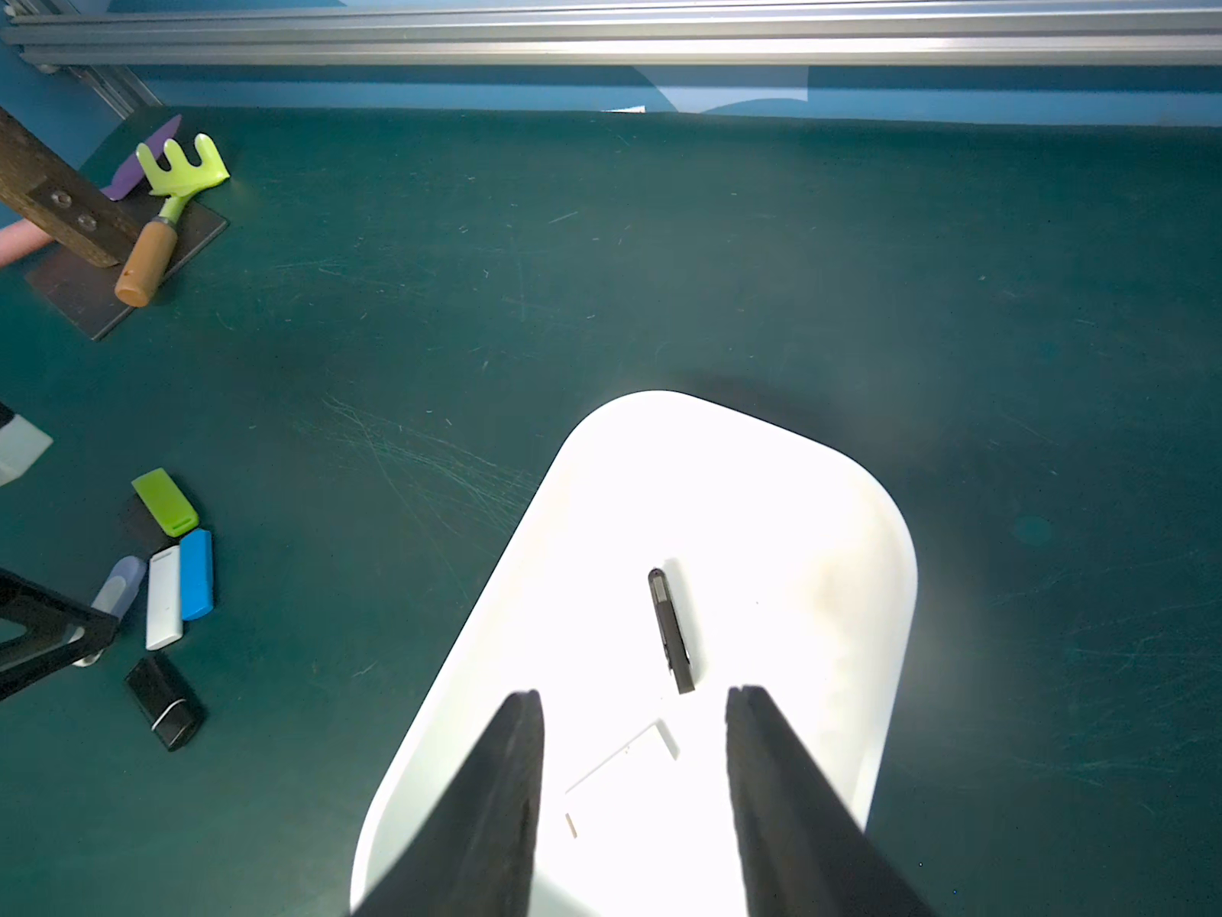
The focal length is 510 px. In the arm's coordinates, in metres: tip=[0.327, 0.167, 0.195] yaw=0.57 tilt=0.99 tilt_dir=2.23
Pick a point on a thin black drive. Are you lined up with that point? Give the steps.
Thin black drive: pixel (669, 633)
Going straight down, the gripper lands at: (673, 749)
Gap right in the picture ≈ 0.001 m
Gap up in the picture ≈ 0.049 m
Picture right, in the arm's axes = (cos(yaw), sin(yaw)) = (cos(0.57), sin(0.57)) = (0.842, 0.540)
Picture up, in the arm's axes = (-sin(yaw), cos(yaw)) = (-0.540, 0.842)
Move = gap right × picture right + gap up × picture up = 0.001 × (0.842, 0.540) + 0.049 × (-0.540, 0.842) = (-0.026, 0.042) m
Goal = tip + move = (0.327, 0.167) + (-0.026, 0.042) = (0.301, 0.209) m
Length of the move = √((-0.026)² + 0.042²) = 0.049 m
Lined up (within 0.02 m)? 0.049 ≥ 0.02, so no
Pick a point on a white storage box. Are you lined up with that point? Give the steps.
White storage box: pixel (897, 555)
Going straight down, the gripper lands at: (673, 749)
Gap right in the picture ≈ 0.099 m
Gap up in the picture ≈ 0.066 m
Picture right, in the arm's axes = (cos(yaw), sin(yaw)) = (cos(0.57), sin(0.57)) = (0.842, 0.540)
Picture up, in the arm's axes = (-sin(yaw), cos(yaw)) = (-0.540, 0.842)
Move = gap right × picture right + gap up × picture up = 0.099 × (0.842, 0.540) + 0.066 × (-0.540, 0.842) = (0.048, 0.109) m
Goal = tip + move = (0.327, 0.167) + (0.048, 0.109) = (0.375, 0.276) m
Length of the move = √(0.048² + 0.109²) = 0.119 m
Lined up (within 0.02 m)? 0.119 ≥ 0.02, so no
